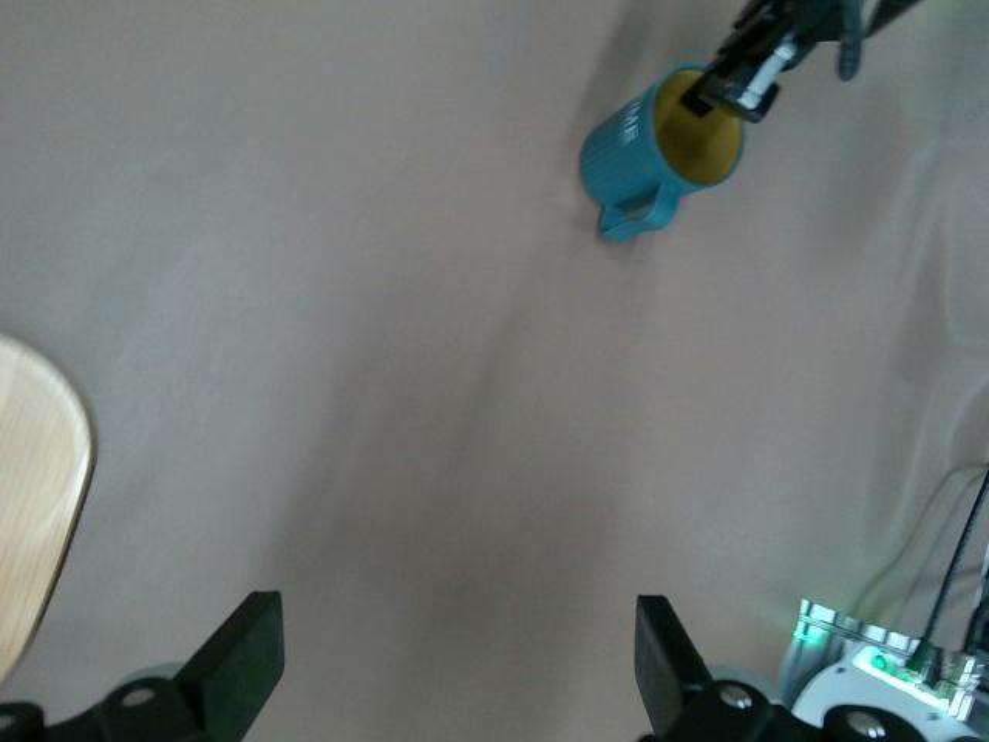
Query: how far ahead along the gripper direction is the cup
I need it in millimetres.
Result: 239 millimeters
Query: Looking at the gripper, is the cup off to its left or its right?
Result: Right
